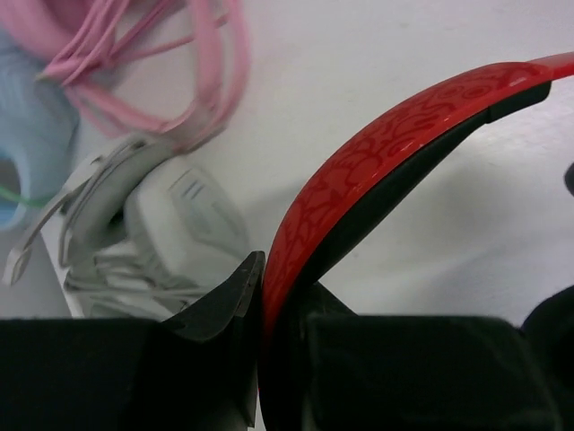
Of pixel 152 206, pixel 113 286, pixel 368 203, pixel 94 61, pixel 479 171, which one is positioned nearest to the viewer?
pixel 368 203

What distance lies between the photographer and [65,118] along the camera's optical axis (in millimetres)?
341

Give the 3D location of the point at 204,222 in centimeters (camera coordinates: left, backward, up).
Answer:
(6.5, -26.8, -0.2)

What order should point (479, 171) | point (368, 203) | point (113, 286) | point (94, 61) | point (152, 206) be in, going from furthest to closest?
point (113, 286)
point (94, 61)
point (479, 171)
point (152, 206)
point (368, 203)

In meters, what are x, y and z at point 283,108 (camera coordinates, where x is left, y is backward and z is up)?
(0.005, -0.313, 0.100)

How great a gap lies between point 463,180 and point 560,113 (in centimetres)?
8.1

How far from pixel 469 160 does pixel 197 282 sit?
9.24 inches

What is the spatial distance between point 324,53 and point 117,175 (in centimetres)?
19.5

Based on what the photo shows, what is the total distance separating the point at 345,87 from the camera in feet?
0.973

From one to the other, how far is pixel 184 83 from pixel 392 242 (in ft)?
0.798

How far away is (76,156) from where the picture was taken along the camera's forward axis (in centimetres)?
37.4

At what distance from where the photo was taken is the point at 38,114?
12.33 inches

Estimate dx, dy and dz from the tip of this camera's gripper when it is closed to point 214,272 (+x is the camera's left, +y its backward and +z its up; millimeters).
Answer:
(52, -122, -24)

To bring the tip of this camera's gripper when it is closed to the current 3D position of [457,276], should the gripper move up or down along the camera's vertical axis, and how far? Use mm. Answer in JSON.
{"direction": "down", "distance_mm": 30}

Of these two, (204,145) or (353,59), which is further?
(204,145)

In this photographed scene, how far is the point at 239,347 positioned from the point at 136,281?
266 millimetres

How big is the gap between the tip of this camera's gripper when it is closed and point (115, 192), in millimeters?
172

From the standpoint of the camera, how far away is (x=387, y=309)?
311 mm

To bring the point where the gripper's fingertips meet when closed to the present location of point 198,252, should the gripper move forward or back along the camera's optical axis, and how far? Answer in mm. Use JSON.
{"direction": "forward", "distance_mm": 111}

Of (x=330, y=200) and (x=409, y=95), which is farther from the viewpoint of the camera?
(x=409, y=95)

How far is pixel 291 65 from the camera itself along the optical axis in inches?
12.06

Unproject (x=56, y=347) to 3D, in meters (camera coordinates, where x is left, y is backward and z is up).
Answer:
(0.022, -0.033, -0.012)

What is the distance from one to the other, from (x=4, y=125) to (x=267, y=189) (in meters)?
0.232

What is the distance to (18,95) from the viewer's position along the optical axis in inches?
11.80

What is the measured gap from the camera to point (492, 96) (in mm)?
75

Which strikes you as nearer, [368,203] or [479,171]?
[368,203]

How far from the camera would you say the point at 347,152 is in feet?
0.281
